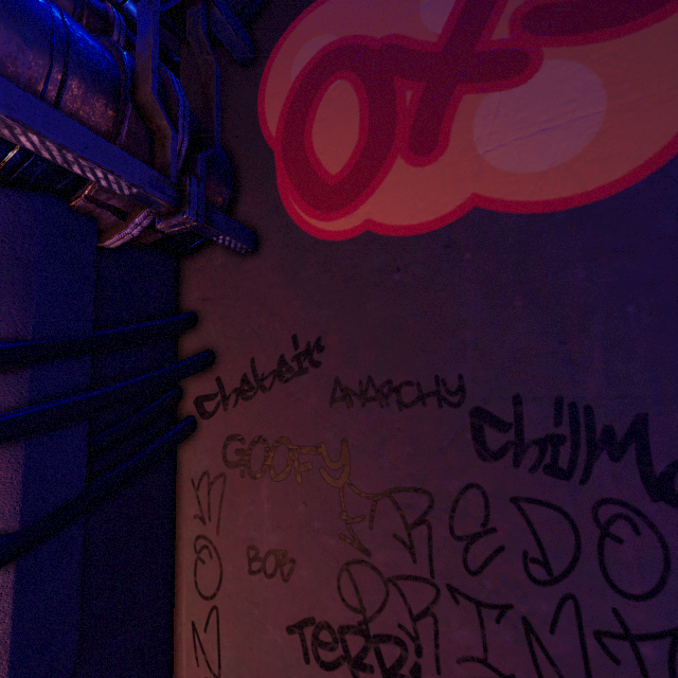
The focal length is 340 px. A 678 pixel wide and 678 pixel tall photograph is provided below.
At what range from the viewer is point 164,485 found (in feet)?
11.4

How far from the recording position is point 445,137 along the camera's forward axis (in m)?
2.80

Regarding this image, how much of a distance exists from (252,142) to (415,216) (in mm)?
2045

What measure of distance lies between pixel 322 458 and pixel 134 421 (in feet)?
5.88

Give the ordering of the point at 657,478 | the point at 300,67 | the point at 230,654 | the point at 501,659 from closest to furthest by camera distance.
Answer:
1. the point at 657,478
2. the point at 501,659
3. the point at 230,654
4. the point at 300,67

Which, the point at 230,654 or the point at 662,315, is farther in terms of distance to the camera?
the point at 230,654

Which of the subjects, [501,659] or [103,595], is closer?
[501,659]

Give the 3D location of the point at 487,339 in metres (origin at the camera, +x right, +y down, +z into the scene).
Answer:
(1.11, 0.00, 2.54)

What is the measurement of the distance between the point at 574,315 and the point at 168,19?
5.15 metres

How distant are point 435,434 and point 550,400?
825 mm

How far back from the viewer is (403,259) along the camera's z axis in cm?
285

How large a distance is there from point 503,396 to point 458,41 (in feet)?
9.63

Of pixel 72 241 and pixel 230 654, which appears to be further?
pixel 230 654

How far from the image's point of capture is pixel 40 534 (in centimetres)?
226

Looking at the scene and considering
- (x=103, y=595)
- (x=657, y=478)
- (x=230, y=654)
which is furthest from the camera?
(x=230, y=654)

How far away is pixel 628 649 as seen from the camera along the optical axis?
6.79 ft

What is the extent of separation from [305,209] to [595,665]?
3.99 m

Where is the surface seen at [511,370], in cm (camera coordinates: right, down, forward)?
(125, 23, 246)

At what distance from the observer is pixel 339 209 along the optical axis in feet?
10.3

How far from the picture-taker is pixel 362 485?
2.81m

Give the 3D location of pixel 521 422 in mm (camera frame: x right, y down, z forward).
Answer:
(1295, 589, 2402)

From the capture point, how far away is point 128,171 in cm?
220

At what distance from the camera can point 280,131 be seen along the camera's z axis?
348 centimetres
